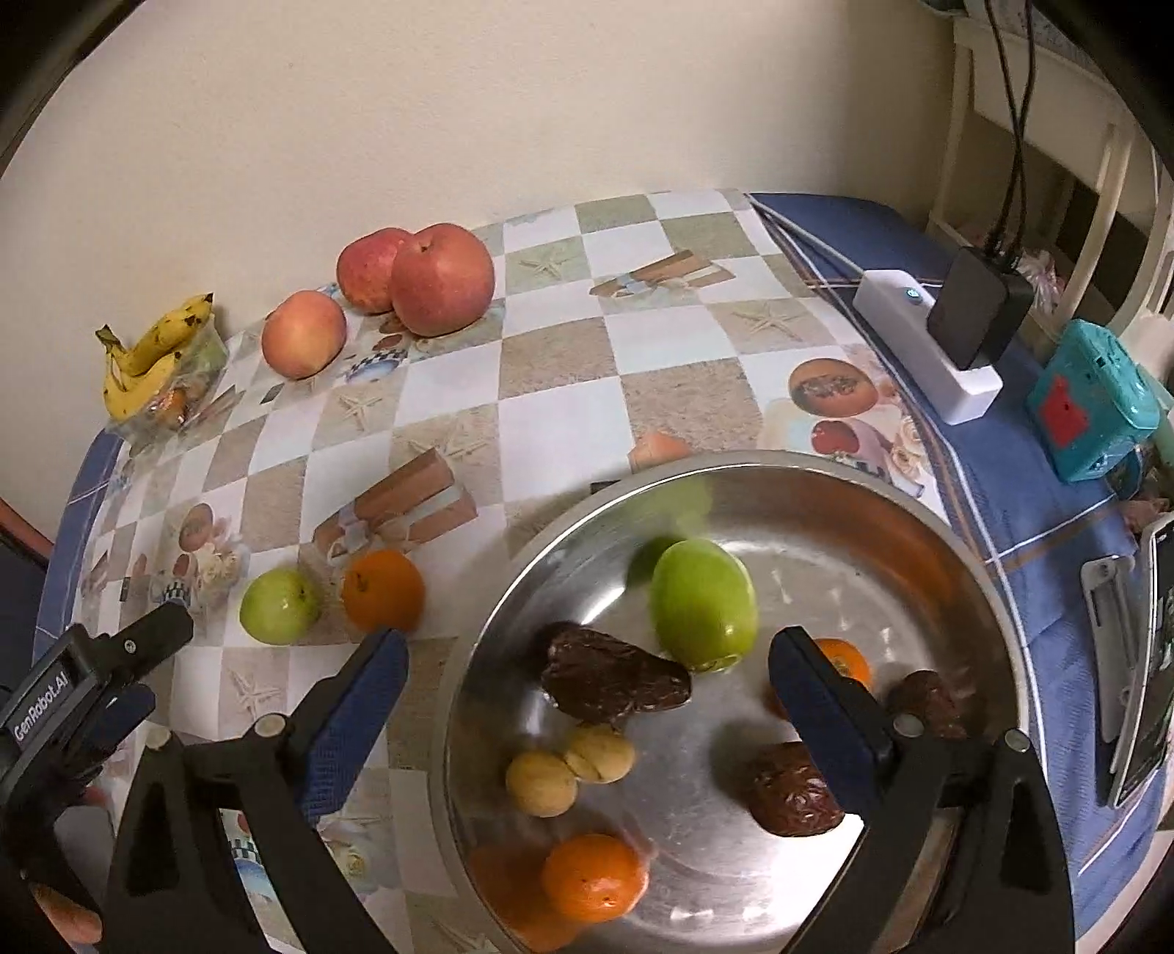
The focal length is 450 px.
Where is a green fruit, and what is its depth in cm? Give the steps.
Location: (703, 601)
Edges: (651, 613), (754, 596)
Size in the image = sqrt((754 - 651)^2 + (613 - 596)^2) = 104 px
True size: about 3.7 cm
Distance from the camera = focal length * true size / size in the image = 450 * 3.7 / 104 = 16.0 cm
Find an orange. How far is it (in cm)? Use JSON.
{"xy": [381, 584], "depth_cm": 17.4}
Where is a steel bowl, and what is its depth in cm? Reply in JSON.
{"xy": [841, 555], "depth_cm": 17.1}
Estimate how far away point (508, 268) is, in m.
0.32
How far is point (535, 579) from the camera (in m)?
0.17
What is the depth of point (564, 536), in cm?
17.0
